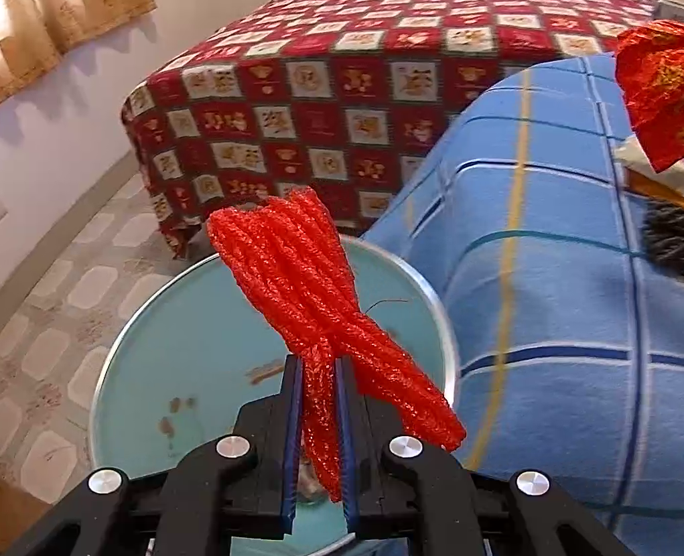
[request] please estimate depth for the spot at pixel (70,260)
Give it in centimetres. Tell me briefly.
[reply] The spot at pixel (70,260) sits 141.0 centimetres from the camera.
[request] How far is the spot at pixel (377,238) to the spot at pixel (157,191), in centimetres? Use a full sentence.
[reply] As the crow flies, the spot at pixel (377,238) to the spot at pixel (157,191) is 81.7 centimetres.
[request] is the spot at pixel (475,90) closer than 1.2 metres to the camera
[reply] yes
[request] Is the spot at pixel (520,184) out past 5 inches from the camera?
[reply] yes
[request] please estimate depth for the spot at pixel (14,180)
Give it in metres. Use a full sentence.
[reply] From the lens, the spot at pixel (14,180) is about 1.199 metres away.
